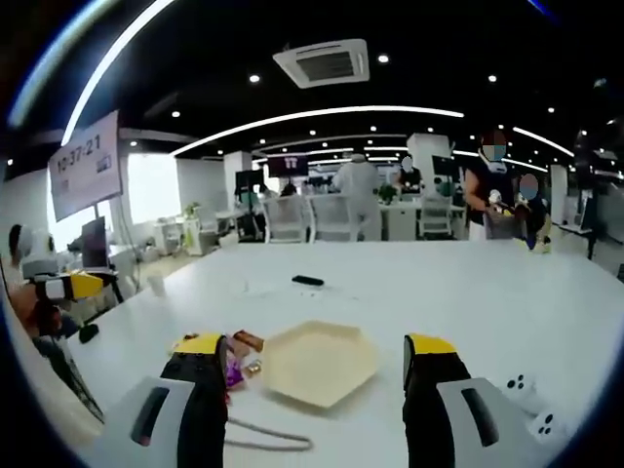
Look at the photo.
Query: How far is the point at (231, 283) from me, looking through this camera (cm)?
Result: 71.8 cm or so.
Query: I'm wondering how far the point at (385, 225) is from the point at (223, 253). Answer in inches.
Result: About 91.0 in apart.
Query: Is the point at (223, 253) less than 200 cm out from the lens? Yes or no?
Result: Yes
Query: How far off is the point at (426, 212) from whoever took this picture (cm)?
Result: Around 262.0 cm.
